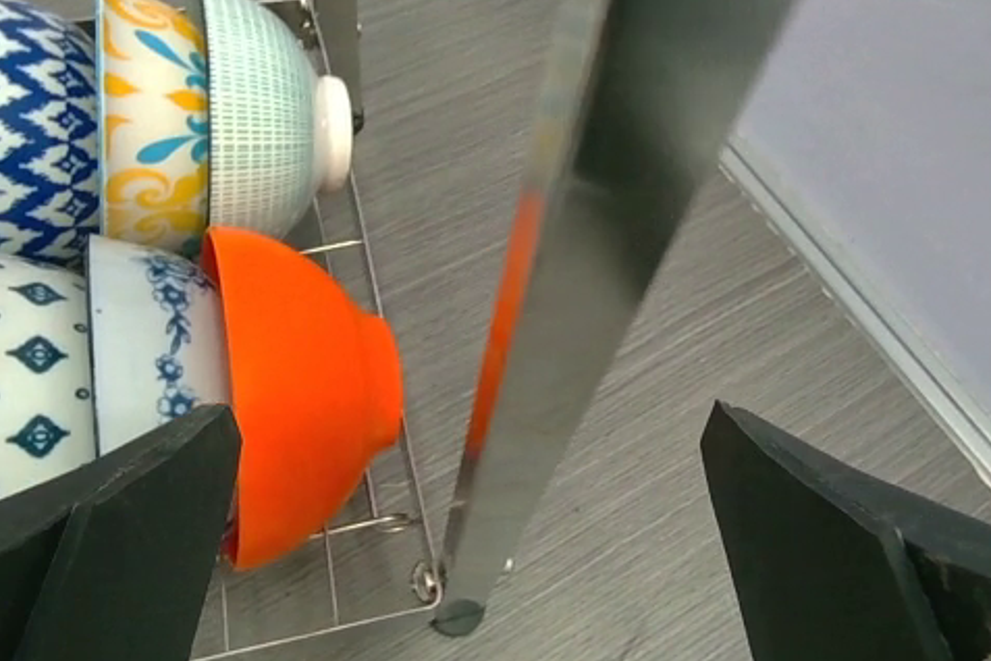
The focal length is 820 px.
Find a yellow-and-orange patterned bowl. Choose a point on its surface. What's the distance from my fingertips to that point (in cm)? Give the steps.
Where the fingertips would meet: at (467, 425), depth ≈ 14.9 cm
Yellow-and-orange patterned bowl: at (150, 46), depth ≈ 27.7 cm
Ahead = object depth − fingertip depth = 27.7 − 14.9 = 12.8 cm
Right of the fingertips ≈ -11.0 cm
Down from the fingertips ≈ -11.4 cm
Straight-line distance = √(ahead² + right² + down²) = √(12.8² + (-11.0)² + (-11.4)²) = 20.4 cm
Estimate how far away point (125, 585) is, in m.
0.106
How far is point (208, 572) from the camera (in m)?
0.136
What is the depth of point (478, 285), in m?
0.402
